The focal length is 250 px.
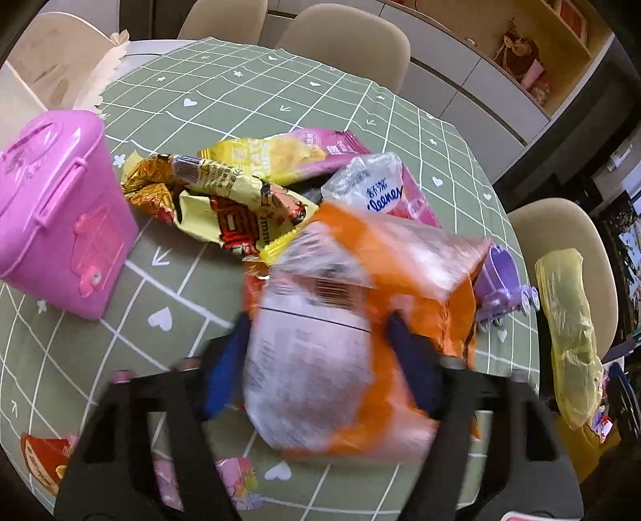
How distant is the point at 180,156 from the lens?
123mm

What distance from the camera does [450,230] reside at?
218 millimetres

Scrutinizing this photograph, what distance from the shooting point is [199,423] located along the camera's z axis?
0.159 feet

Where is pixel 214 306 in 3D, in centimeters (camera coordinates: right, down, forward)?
(-5.8, 2.9, 12.8)

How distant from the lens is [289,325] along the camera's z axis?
9.2cm

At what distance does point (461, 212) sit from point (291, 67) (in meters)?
0.318

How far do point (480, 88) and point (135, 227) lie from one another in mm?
1140

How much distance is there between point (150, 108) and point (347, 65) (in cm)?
61.9

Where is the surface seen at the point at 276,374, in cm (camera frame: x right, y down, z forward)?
(-1.6, 4.6, 8.6)

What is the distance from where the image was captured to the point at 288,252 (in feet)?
0.348

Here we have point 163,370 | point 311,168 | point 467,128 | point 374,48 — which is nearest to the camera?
point 163,370

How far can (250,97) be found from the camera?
229 mm

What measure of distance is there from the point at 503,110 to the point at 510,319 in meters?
1.006

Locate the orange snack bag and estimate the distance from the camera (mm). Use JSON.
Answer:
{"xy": [360, 320], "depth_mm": 95}

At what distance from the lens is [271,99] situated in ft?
0.775

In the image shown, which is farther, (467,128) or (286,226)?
(467,128)

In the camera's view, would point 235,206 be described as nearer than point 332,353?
No

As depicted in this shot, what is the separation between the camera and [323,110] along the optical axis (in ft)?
0.826
